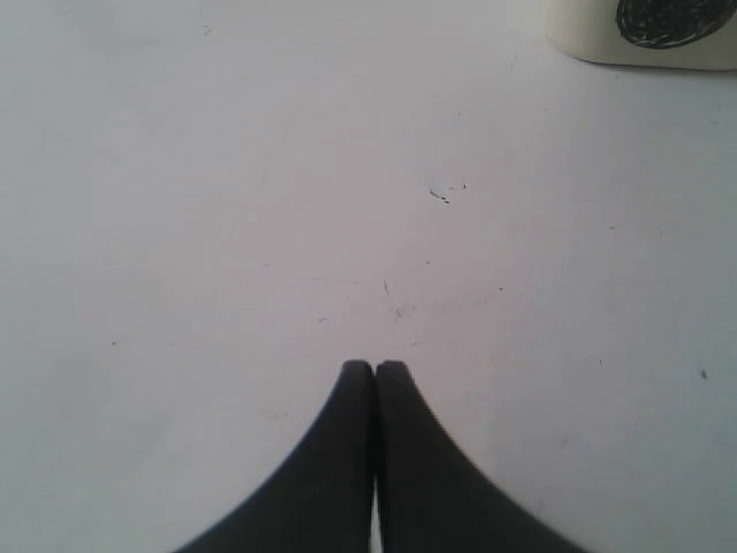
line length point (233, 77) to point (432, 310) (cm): 24.2
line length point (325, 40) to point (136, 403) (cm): 30.3
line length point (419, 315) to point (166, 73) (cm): 27.7
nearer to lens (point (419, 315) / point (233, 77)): point (419, 315)
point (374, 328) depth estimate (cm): 25.6
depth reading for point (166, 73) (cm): 41.2
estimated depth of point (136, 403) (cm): 23.7
